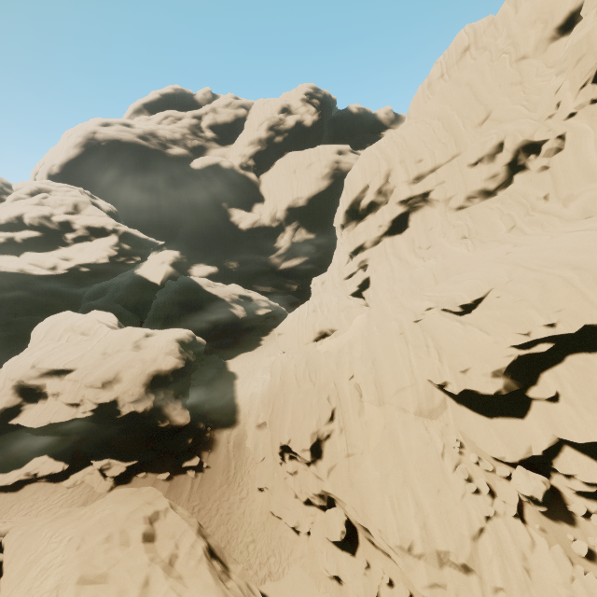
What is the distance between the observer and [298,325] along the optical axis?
30.1 m

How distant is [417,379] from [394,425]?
2891 millimetres

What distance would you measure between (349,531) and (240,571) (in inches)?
221

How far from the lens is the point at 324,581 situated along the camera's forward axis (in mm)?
13680

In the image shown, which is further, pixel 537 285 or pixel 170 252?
pixel 170 252

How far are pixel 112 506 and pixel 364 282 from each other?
29.8 metres

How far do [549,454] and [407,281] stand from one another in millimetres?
15819

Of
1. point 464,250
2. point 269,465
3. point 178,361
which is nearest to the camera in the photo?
point 269,465

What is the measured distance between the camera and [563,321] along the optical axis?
503 inches

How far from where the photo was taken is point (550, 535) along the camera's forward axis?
36.8 ft

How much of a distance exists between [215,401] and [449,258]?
23.3 metres

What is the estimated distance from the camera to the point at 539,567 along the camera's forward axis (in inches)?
418

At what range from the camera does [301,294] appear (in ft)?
257

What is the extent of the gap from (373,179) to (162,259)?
183ft

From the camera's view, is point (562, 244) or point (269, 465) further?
point (269, 465)

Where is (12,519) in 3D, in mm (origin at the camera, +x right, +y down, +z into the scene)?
(-14539, 11219, 15180)

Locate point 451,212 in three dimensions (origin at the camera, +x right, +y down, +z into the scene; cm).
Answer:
(1392, -783, 2708)

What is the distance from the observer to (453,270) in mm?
22297

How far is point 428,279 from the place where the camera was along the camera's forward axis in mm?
23531

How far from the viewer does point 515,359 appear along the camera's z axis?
13.5m

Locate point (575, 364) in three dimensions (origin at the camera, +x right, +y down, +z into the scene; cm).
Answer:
(1168, 278, 1260)

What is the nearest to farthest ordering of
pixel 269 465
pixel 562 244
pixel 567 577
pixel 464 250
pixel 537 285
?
pixel 567 577 < pixel 537 285 < pixel 562 244 < pixel 269 465 < pixel 464 250

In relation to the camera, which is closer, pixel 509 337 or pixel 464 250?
pixel 509 337
